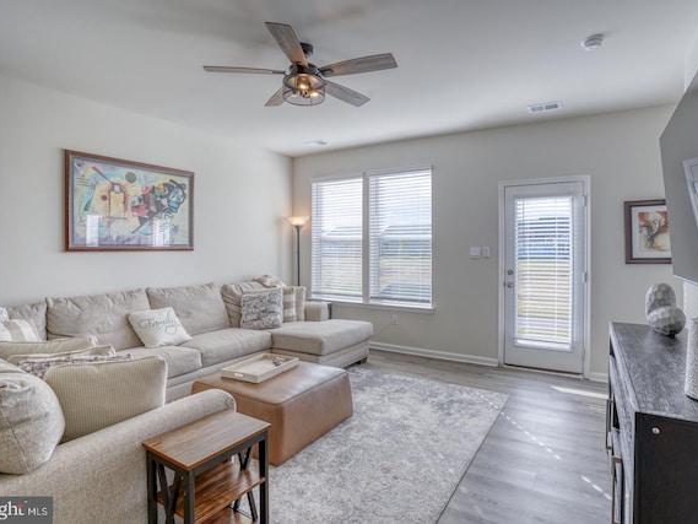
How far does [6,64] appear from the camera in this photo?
282 cm

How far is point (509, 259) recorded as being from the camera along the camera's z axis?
13.6 ft

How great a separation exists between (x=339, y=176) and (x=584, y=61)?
3.15m

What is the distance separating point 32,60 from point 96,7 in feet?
3.38

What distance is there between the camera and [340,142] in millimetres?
4889

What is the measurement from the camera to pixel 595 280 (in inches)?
146

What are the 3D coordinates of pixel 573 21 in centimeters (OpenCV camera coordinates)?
(131, -140, 219)

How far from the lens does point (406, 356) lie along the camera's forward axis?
15.4 feet

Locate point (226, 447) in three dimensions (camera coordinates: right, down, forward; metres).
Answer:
(-0.45, 0.68, 1.41)

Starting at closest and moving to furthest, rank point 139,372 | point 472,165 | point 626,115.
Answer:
point 139,372
point 626,115
point 472,165

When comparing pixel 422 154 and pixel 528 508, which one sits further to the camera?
pixel 422 154

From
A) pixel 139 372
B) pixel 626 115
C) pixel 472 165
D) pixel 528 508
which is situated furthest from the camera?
pixel 472 165

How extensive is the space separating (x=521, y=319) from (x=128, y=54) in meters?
4.22

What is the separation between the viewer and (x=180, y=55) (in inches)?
105

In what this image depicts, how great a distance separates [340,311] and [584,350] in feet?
9.65

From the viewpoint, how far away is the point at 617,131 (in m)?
3.60

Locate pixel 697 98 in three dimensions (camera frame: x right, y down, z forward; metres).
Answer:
(1.50, -0.70, 1.60)

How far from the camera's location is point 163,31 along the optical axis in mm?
2365

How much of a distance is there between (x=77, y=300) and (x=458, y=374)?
3595 millimetres

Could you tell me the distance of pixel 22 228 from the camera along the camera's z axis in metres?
3.14

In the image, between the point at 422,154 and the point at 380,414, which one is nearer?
the point at 380,414

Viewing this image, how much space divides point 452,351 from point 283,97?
3324 mm

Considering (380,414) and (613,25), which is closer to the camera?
(613,25)
